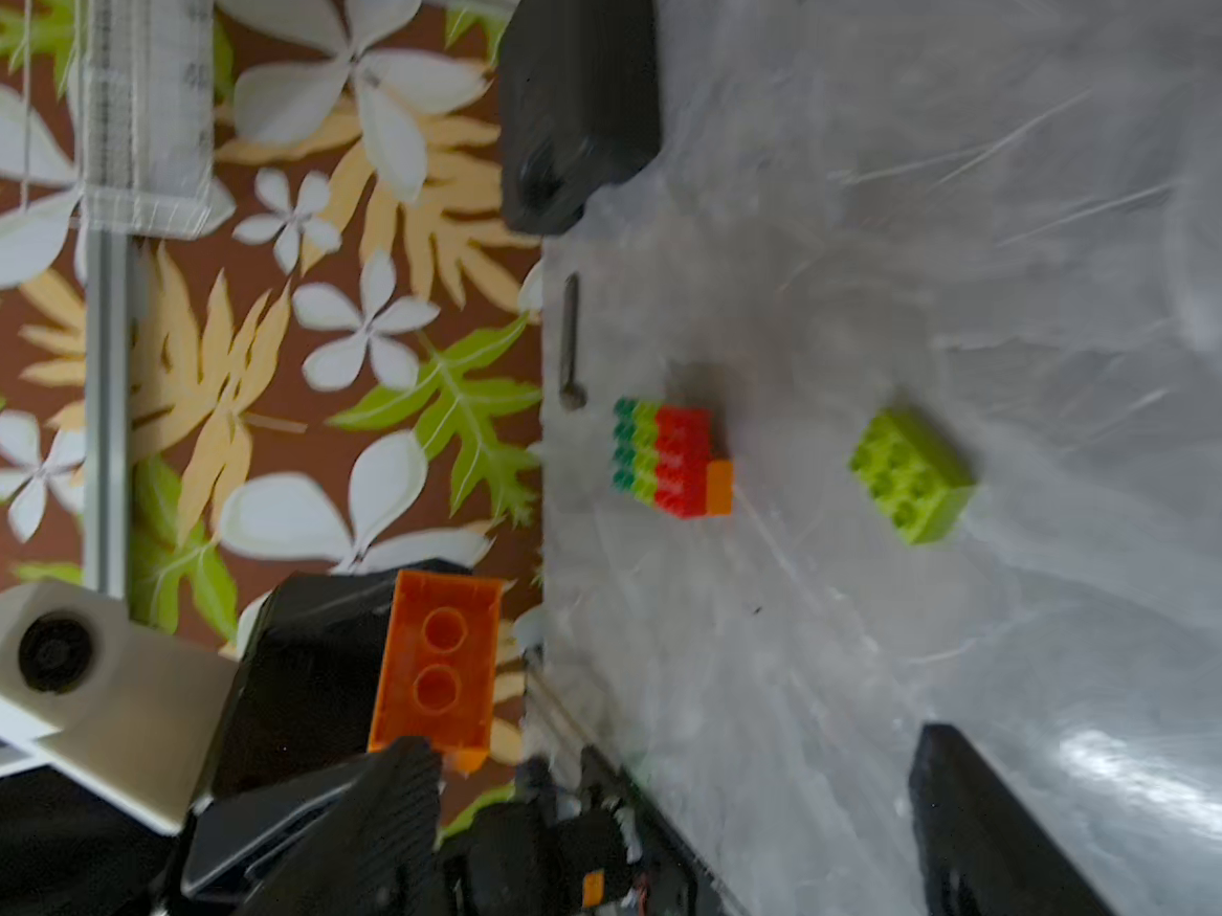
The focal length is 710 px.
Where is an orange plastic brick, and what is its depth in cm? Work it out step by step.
Pixel: (438, 674)
Edges: (382, 662), (494, 678)
Size in the image = sqrt((494 - 382)^2 + (678 - 662)^2) = 113 px
Physical size: about 2.9 cm
Distance from the camera = focal length * physical size / size in the image = 710 * 2.9 / 113 = 18.2 cm
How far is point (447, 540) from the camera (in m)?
0.81
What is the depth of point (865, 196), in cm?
34.7
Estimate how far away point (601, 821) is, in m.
0.56
